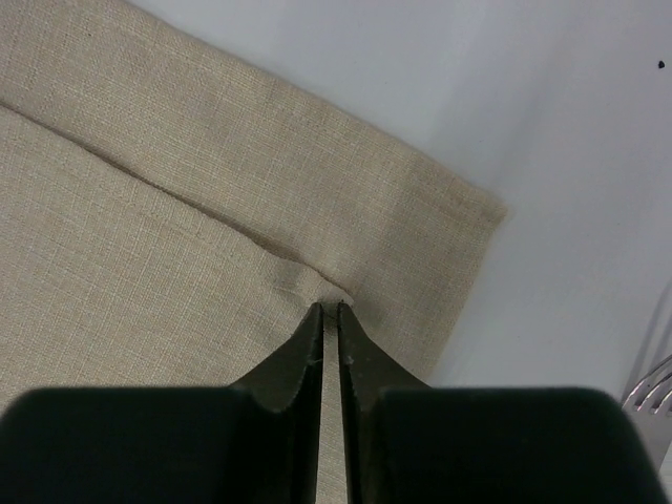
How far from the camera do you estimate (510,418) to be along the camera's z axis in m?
0.03

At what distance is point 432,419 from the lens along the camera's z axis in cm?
3.2

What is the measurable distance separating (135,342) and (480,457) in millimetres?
155

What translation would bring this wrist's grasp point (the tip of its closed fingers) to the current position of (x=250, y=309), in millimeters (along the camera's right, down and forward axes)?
(-30, 0, 6)

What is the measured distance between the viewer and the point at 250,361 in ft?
0.52

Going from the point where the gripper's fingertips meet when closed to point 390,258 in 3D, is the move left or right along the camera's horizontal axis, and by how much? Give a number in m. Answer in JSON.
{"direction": "right", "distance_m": 0.023}

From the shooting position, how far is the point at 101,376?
6.27 inches

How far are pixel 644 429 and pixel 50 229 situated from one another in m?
0.24

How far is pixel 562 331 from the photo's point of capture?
6.25 inches

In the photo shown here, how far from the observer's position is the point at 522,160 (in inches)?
5.82

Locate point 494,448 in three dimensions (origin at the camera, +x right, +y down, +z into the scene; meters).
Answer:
(0.012, 0.015, 0.030)

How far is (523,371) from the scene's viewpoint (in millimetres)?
162

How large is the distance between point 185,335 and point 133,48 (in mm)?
104

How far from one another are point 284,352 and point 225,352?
0.07m

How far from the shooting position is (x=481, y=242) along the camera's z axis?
0.15m

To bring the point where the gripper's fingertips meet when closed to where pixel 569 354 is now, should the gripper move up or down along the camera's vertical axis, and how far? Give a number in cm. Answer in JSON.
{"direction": "down", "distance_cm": 1.9}

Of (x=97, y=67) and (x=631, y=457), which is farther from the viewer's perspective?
(x=97, y=67)

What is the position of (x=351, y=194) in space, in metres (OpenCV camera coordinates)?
(0.006, -0.021, 0.149)

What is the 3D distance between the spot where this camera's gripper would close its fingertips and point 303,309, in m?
0.01

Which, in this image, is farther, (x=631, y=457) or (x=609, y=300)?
(x=609, y=300)

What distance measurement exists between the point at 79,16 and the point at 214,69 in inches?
1.90

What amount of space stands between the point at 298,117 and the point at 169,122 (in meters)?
0.04

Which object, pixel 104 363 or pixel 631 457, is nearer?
pixel 631 457

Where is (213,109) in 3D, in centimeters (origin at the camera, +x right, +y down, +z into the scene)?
(-4.2, -5.0, 14.3)

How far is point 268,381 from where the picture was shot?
8.2 centimetres
